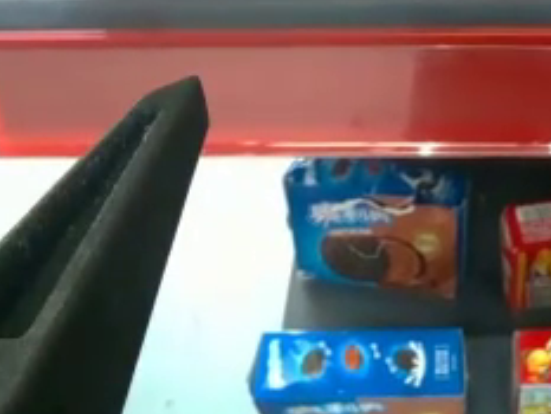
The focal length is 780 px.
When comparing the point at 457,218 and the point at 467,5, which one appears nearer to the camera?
the point at 467,5

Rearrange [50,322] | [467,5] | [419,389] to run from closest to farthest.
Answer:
[50,322]
[467,5]
[419,389]

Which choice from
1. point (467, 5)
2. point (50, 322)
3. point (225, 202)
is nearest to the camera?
point (50, 322)

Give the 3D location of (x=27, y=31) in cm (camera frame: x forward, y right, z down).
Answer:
(25.2, -7.3, -5.4)

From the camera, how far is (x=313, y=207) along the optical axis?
1.938 feet

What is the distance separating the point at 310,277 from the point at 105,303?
0.54 metres

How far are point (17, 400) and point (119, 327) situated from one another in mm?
23

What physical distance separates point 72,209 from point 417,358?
41.4 cm

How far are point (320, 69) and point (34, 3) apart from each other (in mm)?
91

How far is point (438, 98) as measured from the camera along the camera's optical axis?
8.93 inches

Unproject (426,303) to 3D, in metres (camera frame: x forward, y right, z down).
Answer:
(0.601, 0.119, 0.076)

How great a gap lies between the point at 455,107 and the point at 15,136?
13.9 centimetres

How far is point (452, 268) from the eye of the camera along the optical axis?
585mm

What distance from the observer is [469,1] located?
0.712 feet

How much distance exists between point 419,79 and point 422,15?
0.74 inches

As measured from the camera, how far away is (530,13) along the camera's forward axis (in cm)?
21.3

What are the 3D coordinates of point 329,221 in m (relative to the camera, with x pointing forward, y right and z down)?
(0.594, 0.043, 0.010)

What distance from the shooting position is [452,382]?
1.569 ft

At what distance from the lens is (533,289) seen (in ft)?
1.83

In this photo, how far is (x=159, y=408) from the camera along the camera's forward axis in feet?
4.21

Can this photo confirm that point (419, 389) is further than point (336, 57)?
Yes

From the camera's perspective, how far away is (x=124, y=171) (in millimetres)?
109

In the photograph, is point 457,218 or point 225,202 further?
point 225,202
